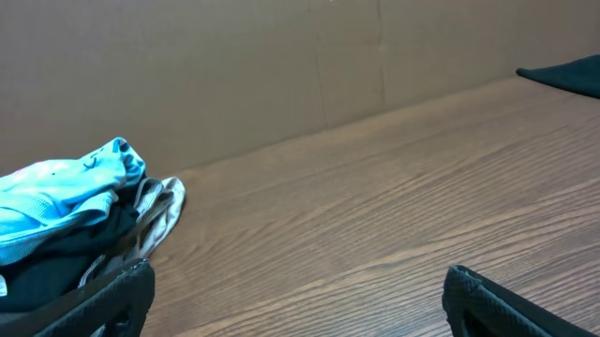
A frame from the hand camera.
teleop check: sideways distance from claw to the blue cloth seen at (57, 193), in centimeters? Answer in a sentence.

The side-to-side move that centers the gripper on the blue cloth seen at (57, 193) is 23.3cm to the left.

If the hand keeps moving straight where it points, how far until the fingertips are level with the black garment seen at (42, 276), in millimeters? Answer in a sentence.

Depth-wise, along the approach, the black garment seen at (42, 276) lies in front of the fingers by 115mm.

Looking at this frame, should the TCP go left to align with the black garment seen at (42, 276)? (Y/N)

Y

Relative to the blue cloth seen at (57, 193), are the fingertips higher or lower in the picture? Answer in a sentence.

In the picture, the fingertips appear lower than the blue cloth seen at (57, 193).

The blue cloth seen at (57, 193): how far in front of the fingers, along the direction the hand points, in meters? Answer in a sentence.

Counting only the direction the gripper points, the blue cloth seen at (57, 193) is ahead of the jaw tips by 0.177m.

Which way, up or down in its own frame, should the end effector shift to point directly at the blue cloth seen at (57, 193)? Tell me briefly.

You'd move down.

